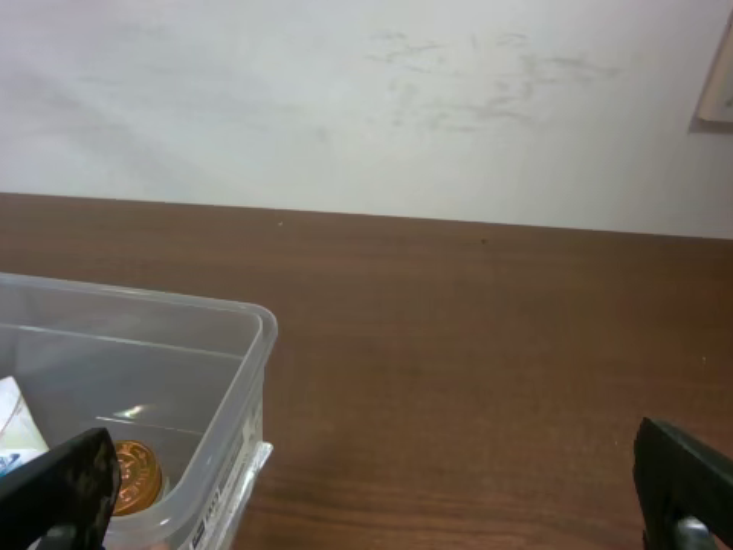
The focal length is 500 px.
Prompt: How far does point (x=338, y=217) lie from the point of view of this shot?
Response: 24.2in

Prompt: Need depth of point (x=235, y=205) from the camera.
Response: 24.9in

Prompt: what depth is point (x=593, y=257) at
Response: 21.9in

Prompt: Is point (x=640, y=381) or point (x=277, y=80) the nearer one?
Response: point (x=640, y=381)

